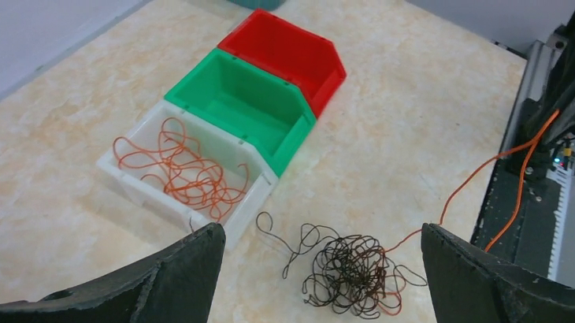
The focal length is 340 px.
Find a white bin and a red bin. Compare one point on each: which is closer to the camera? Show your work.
White bin: at (224, 149), depth ≈ 45.4 cm
Red bin: at (291, 53), depth ≈ 58.8 cm
Depths: 45.4 < 58.8
Answer: white bin
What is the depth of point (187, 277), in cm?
10.9
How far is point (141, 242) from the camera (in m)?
0.434
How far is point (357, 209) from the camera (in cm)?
50.7
